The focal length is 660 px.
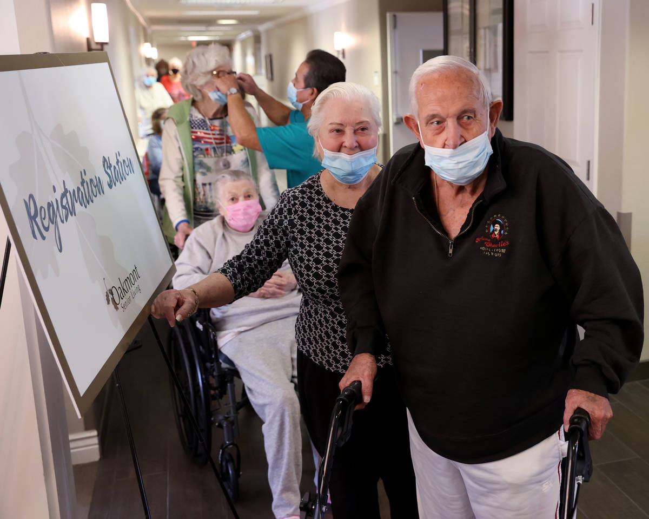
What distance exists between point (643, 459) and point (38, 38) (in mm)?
2814

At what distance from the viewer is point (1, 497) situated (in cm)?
174

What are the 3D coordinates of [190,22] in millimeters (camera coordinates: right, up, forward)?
(-2583, 4552, 12672)

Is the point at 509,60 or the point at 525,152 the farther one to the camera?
the point at 509,60

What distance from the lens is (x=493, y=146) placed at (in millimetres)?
1237

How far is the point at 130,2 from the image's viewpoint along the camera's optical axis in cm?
868

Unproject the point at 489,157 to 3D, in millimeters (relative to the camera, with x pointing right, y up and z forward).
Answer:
(310, 191, 1236)

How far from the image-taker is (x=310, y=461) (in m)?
2.75

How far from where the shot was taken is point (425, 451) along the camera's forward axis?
143 cm

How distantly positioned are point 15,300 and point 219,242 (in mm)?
980

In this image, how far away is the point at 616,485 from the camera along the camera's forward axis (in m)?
2.38

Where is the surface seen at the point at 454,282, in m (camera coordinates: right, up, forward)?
(0.24, -0.04, 1.22)

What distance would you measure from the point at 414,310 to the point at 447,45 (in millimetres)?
3701

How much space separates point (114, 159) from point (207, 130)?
5.36 ft

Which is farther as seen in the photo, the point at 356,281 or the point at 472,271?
the point at 356,281

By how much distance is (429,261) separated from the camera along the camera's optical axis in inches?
49.3

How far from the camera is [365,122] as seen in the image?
169 cm

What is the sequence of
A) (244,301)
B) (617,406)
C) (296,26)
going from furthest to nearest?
(296,26)
(617,406)
(244,301)

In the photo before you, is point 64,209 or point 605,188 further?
point 605,188

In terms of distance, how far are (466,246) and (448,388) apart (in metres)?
0.29

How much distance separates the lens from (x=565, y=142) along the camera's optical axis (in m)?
3.33

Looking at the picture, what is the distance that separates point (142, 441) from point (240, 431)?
0.45 meters

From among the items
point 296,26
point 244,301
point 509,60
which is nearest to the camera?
point 244,301
